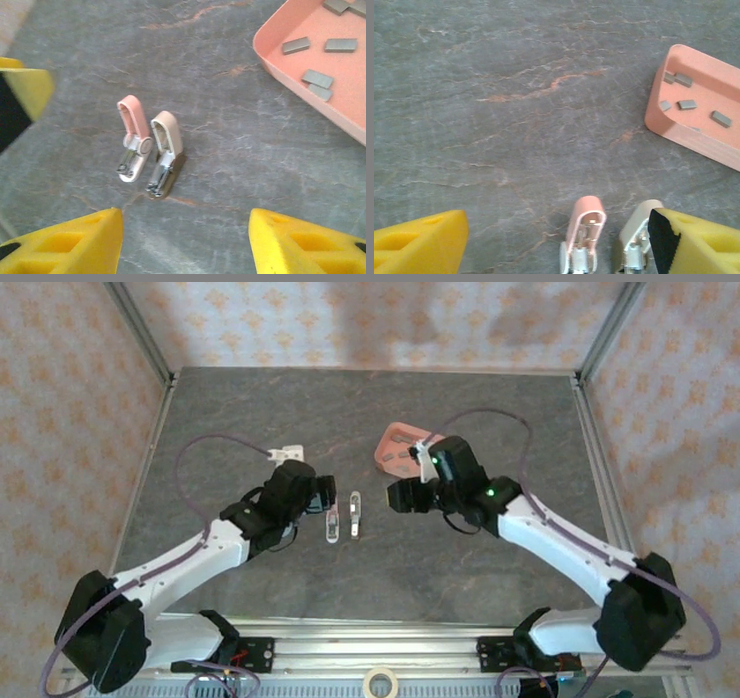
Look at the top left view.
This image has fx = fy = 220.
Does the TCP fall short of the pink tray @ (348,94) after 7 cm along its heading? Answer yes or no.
Yes.
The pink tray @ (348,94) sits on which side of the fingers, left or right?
Right, no doubt.
